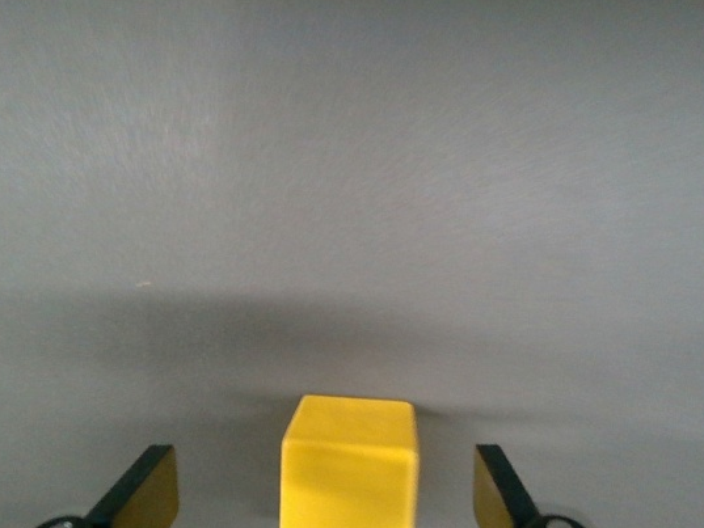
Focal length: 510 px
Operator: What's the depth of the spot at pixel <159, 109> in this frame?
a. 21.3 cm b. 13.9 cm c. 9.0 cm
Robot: a. 21.3 cm
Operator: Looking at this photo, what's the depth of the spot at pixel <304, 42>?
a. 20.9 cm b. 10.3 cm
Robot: a. 20.9 cm
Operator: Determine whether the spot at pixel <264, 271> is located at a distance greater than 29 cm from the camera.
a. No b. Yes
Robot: a. No
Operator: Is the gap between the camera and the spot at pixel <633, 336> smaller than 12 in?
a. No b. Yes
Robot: b. Yes
